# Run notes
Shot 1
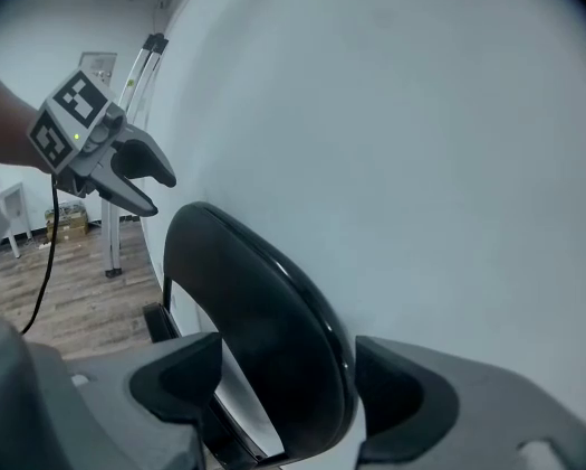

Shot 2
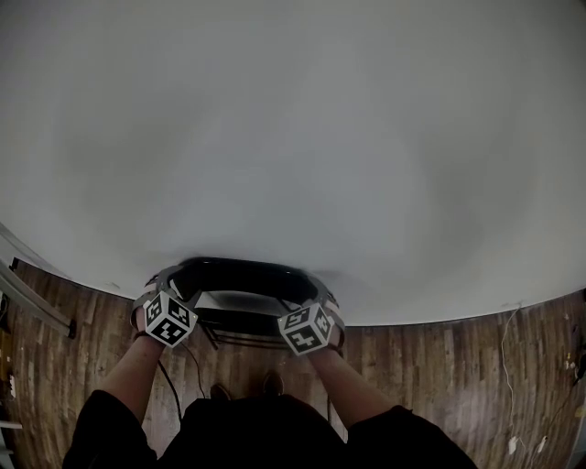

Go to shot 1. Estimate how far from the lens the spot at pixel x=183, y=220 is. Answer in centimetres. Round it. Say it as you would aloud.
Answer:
eighteen centimetres
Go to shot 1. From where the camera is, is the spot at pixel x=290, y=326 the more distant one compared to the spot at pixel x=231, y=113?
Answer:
no
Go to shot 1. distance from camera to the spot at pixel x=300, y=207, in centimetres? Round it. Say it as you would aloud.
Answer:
fifteen centimetres
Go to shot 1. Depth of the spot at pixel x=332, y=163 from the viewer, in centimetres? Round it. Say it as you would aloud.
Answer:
twelve centimetres
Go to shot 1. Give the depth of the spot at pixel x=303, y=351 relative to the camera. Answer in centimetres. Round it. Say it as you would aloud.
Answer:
fourteen centimetres
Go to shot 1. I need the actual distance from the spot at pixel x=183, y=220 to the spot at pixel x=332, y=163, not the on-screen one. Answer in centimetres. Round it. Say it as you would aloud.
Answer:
seventeen centimetres
